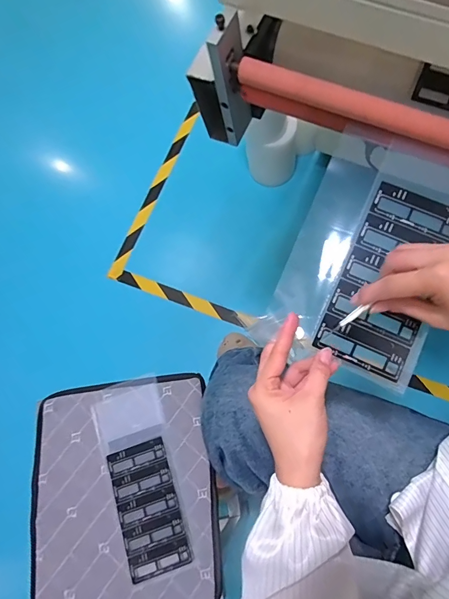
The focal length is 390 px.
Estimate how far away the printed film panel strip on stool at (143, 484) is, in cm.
58.4
